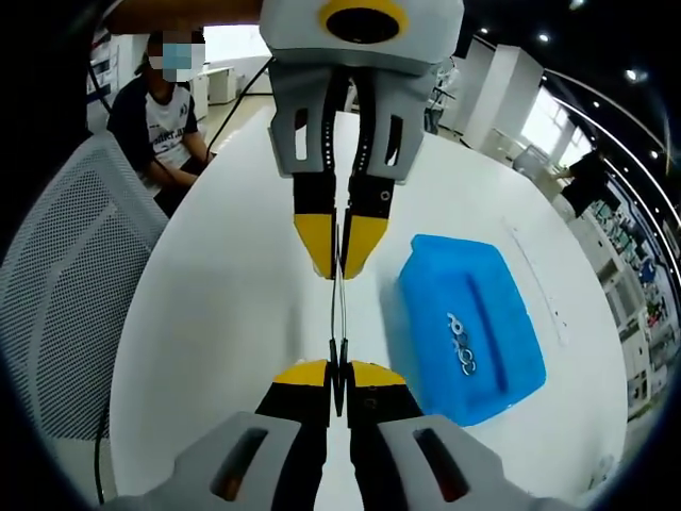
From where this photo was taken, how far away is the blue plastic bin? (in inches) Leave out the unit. 9.7
